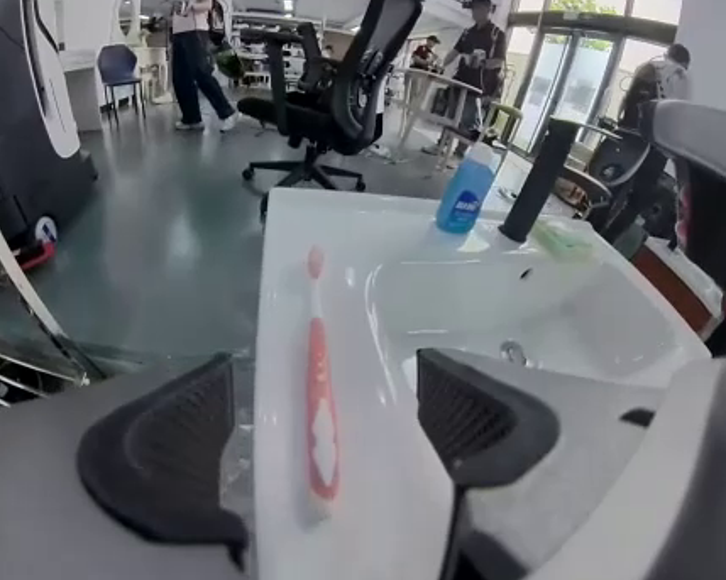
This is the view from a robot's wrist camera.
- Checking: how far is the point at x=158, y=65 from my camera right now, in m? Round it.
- 1.83m
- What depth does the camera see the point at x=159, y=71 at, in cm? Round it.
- 192cm
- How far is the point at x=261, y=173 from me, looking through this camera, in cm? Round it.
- 133cm
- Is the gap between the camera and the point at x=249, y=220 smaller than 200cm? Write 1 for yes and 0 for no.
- 1
